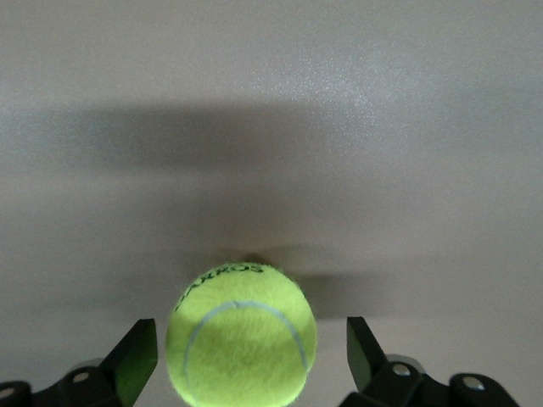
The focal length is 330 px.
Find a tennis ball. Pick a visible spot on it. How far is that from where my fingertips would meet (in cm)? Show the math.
Where the fingertips would meet: pixel (251, 324), depth ≈ 16.4 cm
Tennis ball: pixel (242, 334), depth ≈ 12.6 cm
Ahead = object depth − fingertip depth = 12.6 − 16.4 = -3.8 cm
Right of the fingertips ≈ -0.1 cm
Down from the fingertips ≈ -1.0 cm
Straight-line distance = √(ahead² + right² + down²) = √((-3.8)² + (-0.1)² + (-1.0)²) = 3.9 cm
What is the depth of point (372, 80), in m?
0.151
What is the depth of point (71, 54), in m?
0.148
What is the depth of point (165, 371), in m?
0.191
